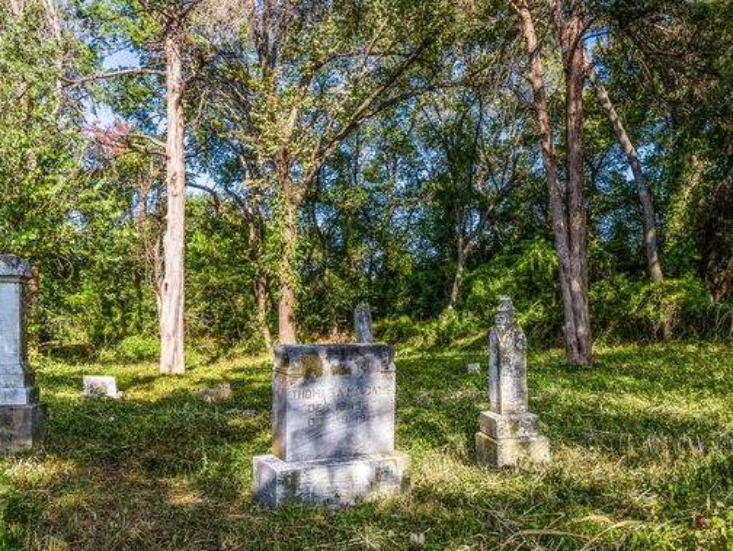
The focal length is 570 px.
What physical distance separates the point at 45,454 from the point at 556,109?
57.6ft

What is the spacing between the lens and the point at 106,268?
18.9 meters

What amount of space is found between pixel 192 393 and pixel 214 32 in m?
8.21

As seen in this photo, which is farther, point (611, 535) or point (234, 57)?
point (234, 57)

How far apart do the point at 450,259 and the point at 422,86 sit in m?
7.00

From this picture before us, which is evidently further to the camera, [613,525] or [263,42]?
[263,42]

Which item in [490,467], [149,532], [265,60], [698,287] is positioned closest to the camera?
[149,532]

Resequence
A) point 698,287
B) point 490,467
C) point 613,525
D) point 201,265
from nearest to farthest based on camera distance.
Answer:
point 613,525 → point 490,467 → point 698,287 → point 201,265

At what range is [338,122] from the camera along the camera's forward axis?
16.6 meters

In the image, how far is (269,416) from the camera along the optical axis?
25.8 ft

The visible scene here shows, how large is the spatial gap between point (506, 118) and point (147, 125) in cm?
1228

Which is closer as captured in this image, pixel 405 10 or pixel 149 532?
pixel 149 532

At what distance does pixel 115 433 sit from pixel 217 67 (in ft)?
38.7

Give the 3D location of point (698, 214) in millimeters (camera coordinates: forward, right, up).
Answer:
(15700, 9393, 1678)

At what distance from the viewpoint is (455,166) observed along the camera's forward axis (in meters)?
21.7

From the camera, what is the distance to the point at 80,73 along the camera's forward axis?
1362 cm

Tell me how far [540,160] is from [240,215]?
11.4 metres

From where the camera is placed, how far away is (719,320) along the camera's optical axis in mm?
12473

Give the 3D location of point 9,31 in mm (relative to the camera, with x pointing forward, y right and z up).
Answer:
(12760, -7291, 4928)

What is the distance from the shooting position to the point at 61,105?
13.1 meters

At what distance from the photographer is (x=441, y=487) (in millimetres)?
4733

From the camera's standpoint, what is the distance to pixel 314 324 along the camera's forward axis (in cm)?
2173

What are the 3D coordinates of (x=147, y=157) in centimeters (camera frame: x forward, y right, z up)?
(1713, -621, 327)
